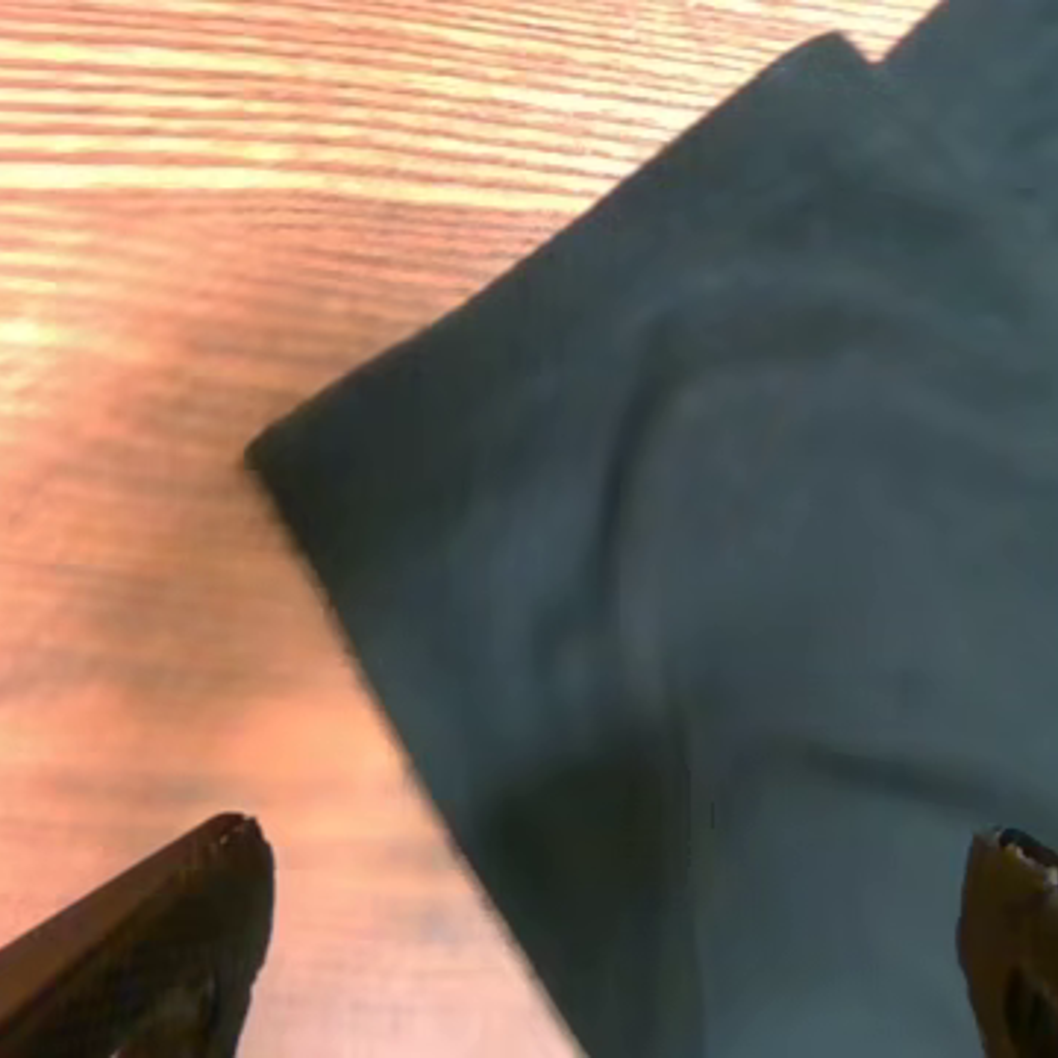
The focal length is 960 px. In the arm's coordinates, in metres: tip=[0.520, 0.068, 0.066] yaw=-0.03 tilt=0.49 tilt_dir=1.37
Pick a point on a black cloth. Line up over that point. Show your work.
Black cloth: at (956, 489)
Where the gripper would land: (579, 737)
Error right in the image ≈ 0.068 m
Error up in the image ≈ 0.044 m
Image right, in the arm's axes = (cos(yaw), sin(yaw)) = (cos(-0.03), sin(-0.03)) = (1.000, -0.030)
Image up, in the arm's axes = (-sin(yaw), cos(yaw)) = (0.030, 1.000)
Move = error right · image right + error up · image up = 0.068 · (1.000, -0.030) + 0.044 · (0.030, 1.000) = (0.069, 0.042) m
Goal = tip + move = (0.520, 0.068) + (0.069, 0.042) = (0.589, 0.110) m
Distance to move = √(0.069² + 0.042²) = 0.081 m
Already lined up (within 0.02 m)? 0.081 ≥ 0.02, so no
